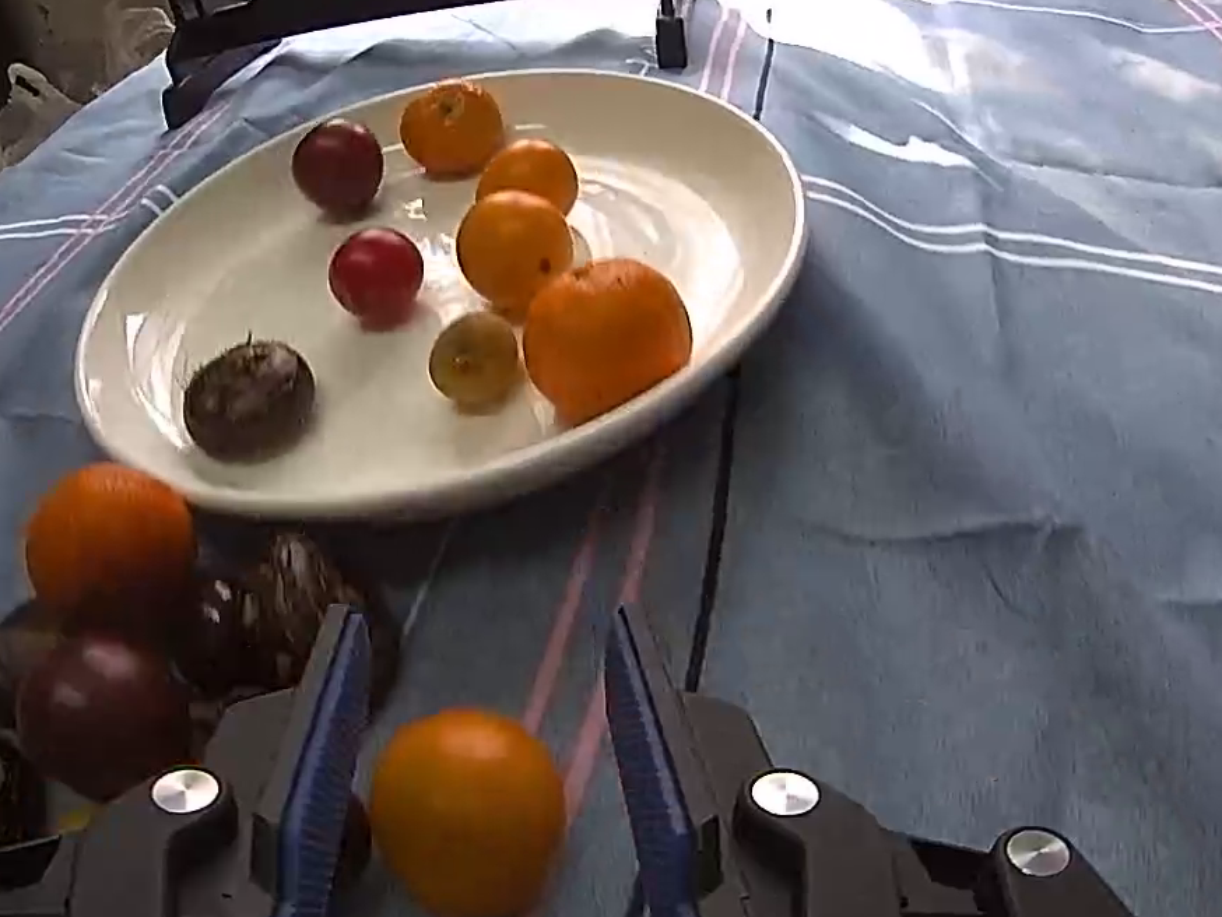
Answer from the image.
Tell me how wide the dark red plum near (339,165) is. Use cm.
My estimate is 3.9 cm.
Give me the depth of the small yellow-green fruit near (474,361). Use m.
Estimated at 0.253 m.
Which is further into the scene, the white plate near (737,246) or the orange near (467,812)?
The white plate is the farther one.
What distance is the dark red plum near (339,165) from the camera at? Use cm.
About 34.4 cm from the camera.
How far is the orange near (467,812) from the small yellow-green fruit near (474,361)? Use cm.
Around 14.2 cm, point to point.
